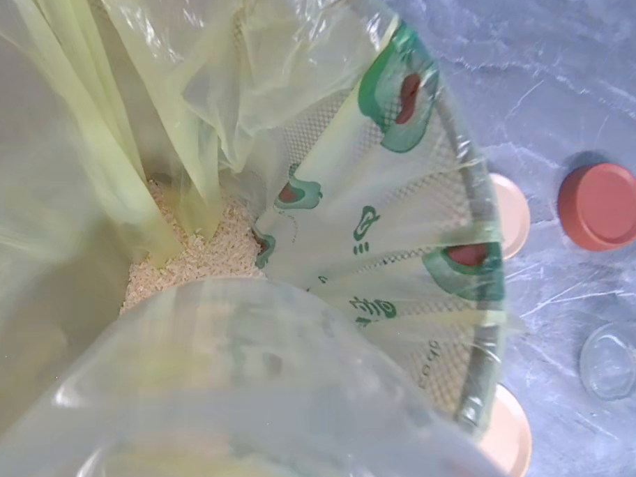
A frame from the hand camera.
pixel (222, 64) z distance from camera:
200mm.
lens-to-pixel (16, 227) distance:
188mm.
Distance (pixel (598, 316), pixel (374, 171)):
412mm.
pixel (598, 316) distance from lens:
528mm.
